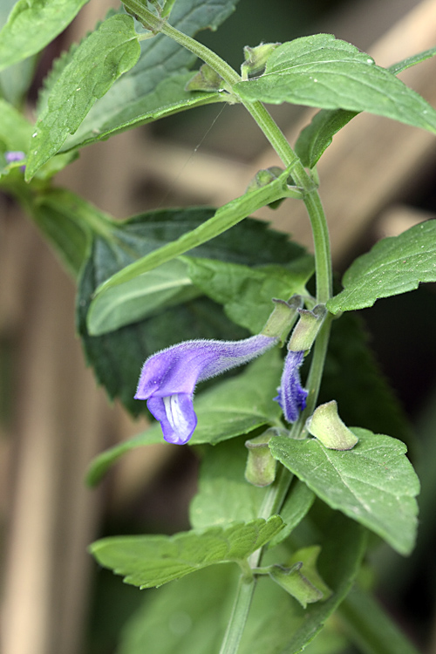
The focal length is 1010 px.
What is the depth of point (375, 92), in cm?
11.2
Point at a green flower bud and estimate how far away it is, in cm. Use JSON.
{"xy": [296, 583], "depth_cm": 13.8}
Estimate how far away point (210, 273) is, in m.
0.146
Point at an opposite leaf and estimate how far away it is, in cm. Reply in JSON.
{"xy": [180, 550], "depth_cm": 11.6}
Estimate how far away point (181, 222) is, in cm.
17.2
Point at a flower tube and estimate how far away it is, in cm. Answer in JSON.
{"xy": [185, 374], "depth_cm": 13.3}
